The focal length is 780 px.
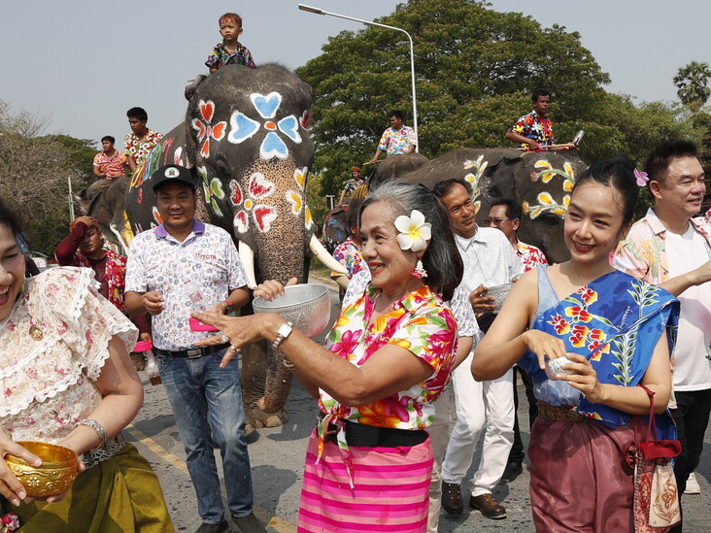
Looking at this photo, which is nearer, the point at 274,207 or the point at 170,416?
the point at 274,207

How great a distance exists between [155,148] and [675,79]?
61214 millimetres

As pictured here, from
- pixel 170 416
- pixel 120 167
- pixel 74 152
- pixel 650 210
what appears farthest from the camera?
pixel 74 152

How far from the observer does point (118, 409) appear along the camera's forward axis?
2.52 meters

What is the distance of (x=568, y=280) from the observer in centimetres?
262

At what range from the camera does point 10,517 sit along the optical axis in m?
2.35

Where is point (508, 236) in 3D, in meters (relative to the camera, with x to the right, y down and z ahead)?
(1.08, -0.21, 5.43)

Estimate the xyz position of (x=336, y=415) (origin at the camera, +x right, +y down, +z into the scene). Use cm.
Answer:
(-6, 47, 247)

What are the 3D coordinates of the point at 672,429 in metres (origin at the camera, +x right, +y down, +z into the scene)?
(1.06, 0.54, 2.52)

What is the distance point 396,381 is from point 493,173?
7074mm

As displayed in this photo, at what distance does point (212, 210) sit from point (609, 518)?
4.43 meters

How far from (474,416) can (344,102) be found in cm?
2927

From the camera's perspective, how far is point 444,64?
32.0m

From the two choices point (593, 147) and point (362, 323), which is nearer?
point (362, 323)

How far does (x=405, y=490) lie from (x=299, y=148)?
3.96 m

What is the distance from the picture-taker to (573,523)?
2453mm

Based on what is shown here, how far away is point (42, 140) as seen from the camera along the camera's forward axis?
40.5 meters

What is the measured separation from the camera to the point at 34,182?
36144 millimetres

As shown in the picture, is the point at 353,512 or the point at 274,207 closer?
the point at 353,512

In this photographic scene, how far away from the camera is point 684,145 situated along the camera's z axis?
3549 millimetres

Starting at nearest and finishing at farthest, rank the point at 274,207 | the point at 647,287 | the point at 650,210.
1. the point at 647,287
2. the point at 650,210
3. the point at 274,207

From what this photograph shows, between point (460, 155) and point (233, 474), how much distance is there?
5.98 meters

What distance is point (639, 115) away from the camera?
43054mm
